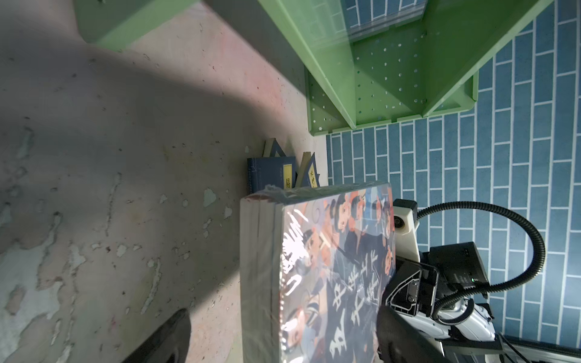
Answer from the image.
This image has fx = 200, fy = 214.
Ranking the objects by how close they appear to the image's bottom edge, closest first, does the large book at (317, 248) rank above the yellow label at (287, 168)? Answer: yes
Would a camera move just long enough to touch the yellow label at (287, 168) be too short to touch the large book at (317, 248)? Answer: no
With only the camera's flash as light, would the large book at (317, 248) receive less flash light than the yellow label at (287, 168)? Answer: no
